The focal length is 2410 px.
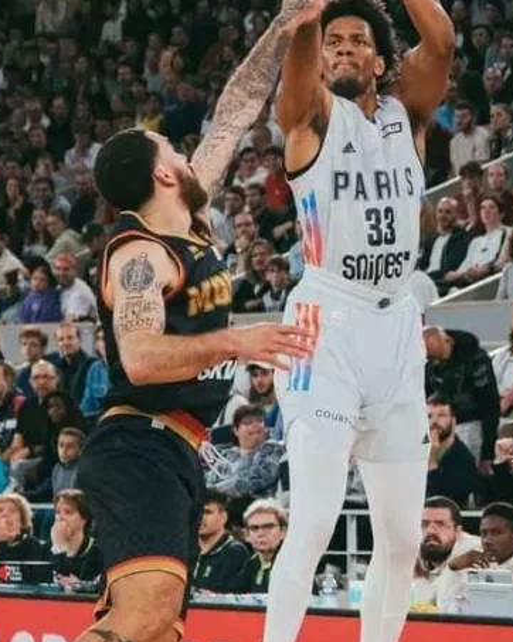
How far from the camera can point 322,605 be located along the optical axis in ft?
38.1

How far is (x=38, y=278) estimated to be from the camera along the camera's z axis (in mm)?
19471

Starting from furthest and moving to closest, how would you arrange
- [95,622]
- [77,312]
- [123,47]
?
1. [123,47]
2. [77,312]
3. [95,622]

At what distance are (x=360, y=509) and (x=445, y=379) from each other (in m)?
0.92

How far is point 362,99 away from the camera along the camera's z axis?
314 inches

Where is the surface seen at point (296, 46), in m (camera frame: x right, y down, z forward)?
(0.13, -0.86, 7.55)

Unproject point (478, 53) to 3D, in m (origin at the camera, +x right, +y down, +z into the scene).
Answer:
(1.92, -2.32, 20.73)

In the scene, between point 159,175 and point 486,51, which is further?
point 486,51

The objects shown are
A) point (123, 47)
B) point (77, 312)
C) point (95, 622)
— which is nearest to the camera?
point (95, 622)

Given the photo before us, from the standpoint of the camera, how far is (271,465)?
557 inches

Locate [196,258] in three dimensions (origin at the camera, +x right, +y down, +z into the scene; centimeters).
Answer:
(-18, -18, 706)

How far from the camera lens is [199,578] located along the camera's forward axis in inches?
512

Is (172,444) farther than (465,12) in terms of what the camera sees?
No

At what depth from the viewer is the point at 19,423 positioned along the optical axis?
54.1ft

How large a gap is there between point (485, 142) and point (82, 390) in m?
4.07

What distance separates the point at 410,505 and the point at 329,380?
51cm

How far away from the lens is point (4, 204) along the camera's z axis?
899 inches

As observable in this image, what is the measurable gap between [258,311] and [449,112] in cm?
364

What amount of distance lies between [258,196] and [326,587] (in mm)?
6595

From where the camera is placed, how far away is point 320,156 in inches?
306

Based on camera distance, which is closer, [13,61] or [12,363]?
[12,363]

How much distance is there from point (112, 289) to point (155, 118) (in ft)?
50.7

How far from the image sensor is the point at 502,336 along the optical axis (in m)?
16.2
